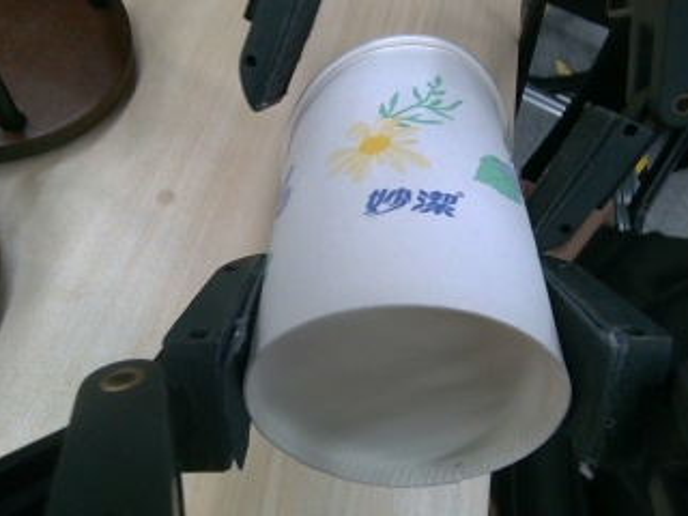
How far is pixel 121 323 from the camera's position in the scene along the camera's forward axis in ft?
0.511

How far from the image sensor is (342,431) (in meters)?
0.081

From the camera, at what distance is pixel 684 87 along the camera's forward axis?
101 mm

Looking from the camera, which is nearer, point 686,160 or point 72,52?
point 72,52

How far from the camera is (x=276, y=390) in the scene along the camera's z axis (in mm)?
72

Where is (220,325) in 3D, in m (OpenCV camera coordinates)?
(-0.018, 0.010, 0.069)

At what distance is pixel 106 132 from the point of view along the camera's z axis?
17.7 centimetres

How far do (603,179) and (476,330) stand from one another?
73 millimetres

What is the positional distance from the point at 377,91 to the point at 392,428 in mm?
63

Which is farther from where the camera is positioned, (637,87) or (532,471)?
(532,471)

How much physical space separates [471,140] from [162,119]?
0.146 metres

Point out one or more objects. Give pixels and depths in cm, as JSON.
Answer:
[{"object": "cup", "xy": [407, 267], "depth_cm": 6.2}]

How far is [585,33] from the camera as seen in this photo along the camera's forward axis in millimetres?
1532

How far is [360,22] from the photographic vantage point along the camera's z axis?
24.7cm

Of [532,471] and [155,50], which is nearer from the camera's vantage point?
[155,50]

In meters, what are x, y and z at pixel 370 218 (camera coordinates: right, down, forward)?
(0.004, -0.006, 0.068)

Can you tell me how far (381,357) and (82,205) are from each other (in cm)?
14.2

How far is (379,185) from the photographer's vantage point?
7.2 centimetres
